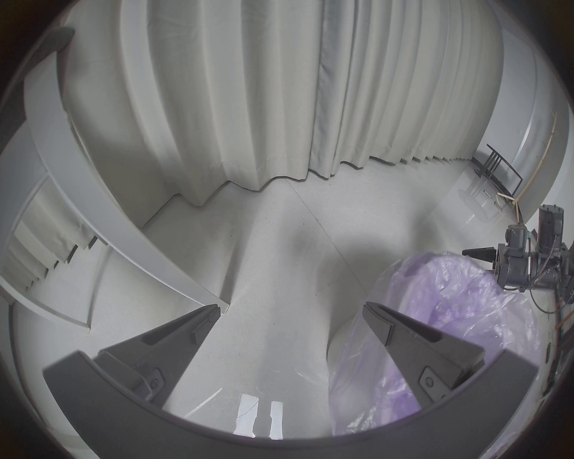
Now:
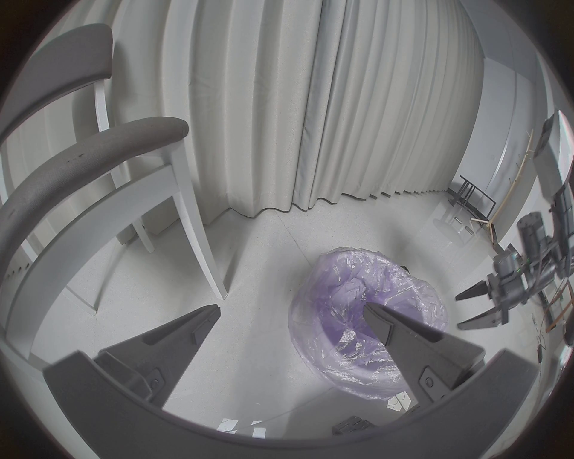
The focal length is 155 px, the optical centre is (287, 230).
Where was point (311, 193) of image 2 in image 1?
[334, 155]
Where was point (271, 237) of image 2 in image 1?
[284, 216]
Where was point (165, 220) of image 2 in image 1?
[149, 207]
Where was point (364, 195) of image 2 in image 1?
[394, 159]
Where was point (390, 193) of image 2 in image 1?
[421, 158]
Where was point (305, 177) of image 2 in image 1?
[326, 133]
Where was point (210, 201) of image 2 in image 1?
[200, 175]
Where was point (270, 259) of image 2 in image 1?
[285, 248]
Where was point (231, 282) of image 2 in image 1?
[235, 282]
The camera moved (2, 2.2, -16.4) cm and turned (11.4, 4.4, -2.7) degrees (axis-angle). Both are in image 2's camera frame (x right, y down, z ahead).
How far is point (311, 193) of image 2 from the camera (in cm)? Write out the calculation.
Same point in image 1: (334, 155)
Lens distortion: too large to triangulate
Depth by eye ≈ 74.8 cm
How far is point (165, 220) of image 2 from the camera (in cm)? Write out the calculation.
Same point in image 1: (149, 207)
Lens distortion: too large to triangulate
Depth by eye ≈ 55.5 cm
